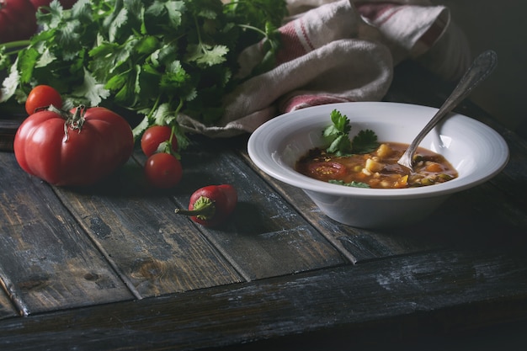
How long is the large red tomato at [73, 146], measured along its longest visible side, in cm? No need to be exact. Use a full sentence. Answer: The estimated length of the large red tomato at [73, 146] is 11 cm.
How long is the white bowl at [389, 127], measured along its longest visible side, in cm? No need to be exact. Use a full sentence. Answer: The estimated length of the white bowl at [389, 127] is 22 cm.
How much jaw opening does the red chili pepper at [211, 204] require, in cm? No need to be exact. Use a full sentence. Answer: In reality, the red chili pepper at [211, 204] is 3 cm wide.
